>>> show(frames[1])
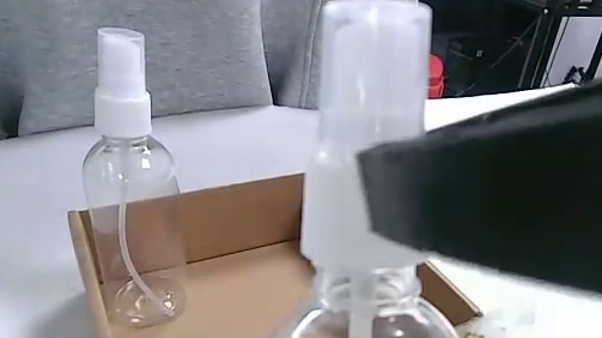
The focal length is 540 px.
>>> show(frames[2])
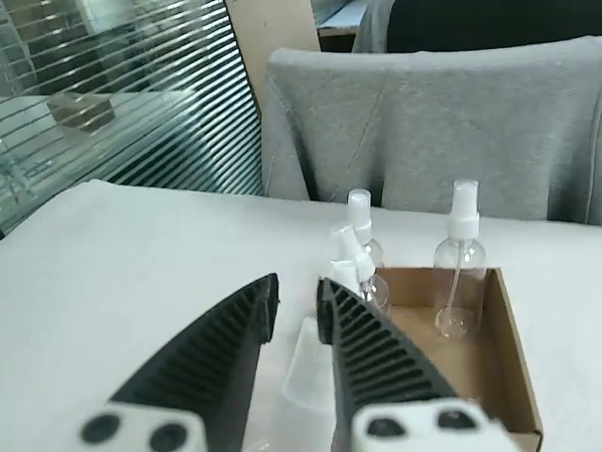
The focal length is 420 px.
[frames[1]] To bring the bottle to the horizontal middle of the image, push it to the right.
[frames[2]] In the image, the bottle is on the right.
